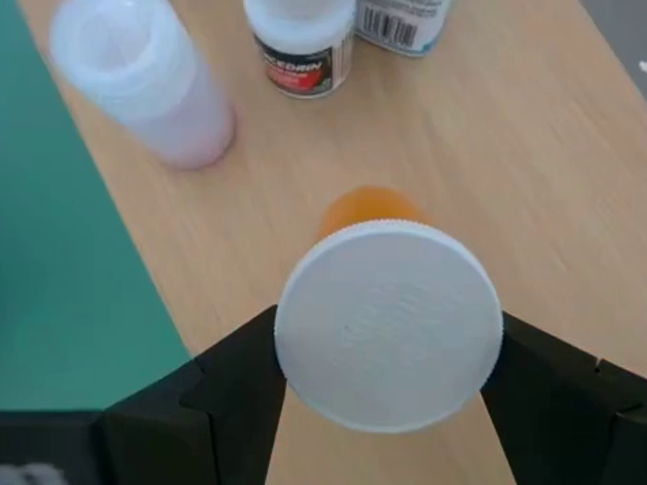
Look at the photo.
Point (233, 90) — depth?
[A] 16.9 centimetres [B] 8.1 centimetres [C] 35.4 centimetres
A
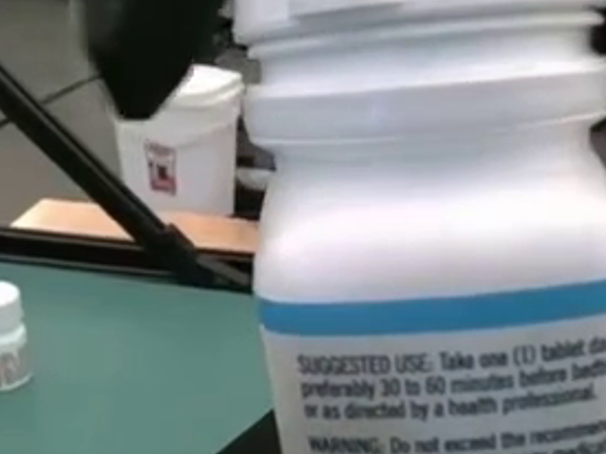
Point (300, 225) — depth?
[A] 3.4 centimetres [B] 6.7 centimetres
B
